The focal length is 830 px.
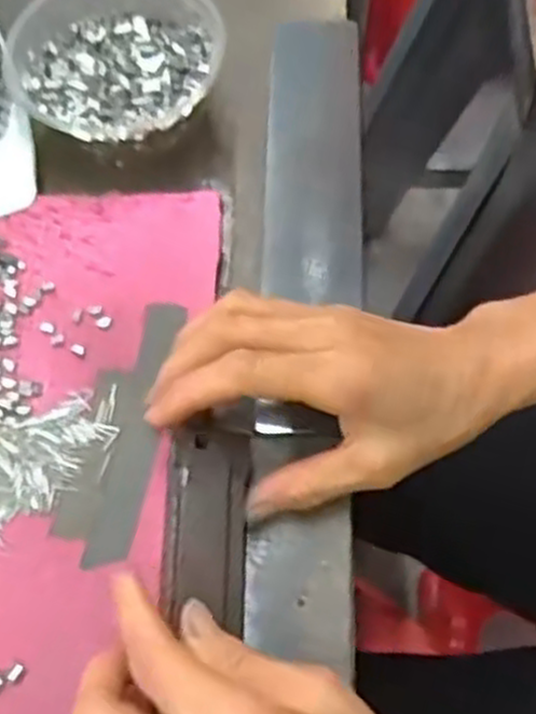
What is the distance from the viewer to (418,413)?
12.99 inches

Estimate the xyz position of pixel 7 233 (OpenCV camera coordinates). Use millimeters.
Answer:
(-130, -61, 418)

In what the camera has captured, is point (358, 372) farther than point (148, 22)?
No

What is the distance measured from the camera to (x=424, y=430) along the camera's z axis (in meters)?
0.335

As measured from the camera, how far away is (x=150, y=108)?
41.9 centimetres

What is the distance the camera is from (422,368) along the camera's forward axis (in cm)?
33.2

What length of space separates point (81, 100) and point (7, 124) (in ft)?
0.152

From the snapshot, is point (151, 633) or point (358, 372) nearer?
point (151, 633)

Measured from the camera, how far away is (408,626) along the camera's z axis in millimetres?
991

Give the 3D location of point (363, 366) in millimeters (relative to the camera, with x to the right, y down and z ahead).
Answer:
(37, 4, 323)

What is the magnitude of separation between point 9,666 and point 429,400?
7.71 inches

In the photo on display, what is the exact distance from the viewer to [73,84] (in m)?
0.430

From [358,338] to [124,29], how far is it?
0.230 m

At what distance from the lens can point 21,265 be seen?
40.6cm

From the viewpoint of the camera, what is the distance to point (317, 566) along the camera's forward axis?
0.348 meters

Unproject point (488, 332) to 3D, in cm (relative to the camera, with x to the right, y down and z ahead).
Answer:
(9.3, -1.0, 35.4)

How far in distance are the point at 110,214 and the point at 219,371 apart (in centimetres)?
13.8

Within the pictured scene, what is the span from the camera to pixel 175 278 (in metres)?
0.402

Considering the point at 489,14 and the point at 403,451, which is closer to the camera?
the point at 403,451

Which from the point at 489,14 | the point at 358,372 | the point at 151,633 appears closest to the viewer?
the point at 151,633

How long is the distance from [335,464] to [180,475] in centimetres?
6.3

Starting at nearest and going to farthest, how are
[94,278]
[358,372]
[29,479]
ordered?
[358,372] < [29,479] < [94,278]

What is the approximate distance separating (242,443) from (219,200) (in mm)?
136
